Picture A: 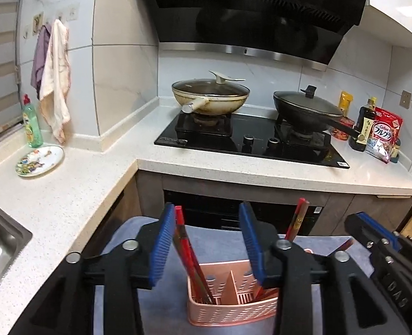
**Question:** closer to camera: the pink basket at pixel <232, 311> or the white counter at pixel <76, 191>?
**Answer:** the pink basket

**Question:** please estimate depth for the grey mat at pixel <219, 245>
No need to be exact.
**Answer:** 43 centimeters

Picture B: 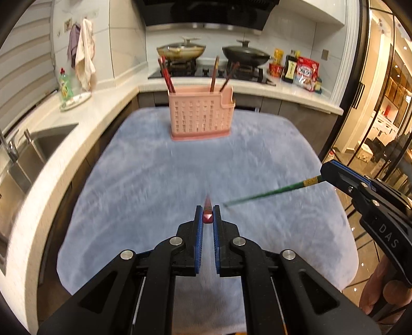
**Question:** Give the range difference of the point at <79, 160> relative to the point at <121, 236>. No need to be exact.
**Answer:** 9 centimeters

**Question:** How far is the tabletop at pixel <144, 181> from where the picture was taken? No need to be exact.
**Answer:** 36 centimeters

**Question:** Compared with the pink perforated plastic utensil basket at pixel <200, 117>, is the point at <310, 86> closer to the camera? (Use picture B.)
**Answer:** nope

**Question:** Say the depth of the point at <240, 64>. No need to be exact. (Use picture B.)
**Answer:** 87 centimeters

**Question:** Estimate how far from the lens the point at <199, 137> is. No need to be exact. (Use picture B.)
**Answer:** 48 centimeters

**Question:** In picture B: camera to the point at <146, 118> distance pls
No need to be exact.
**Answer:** 56 centimeters

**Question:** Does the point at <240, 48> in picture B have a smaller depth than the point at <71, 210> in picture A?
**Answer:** nope

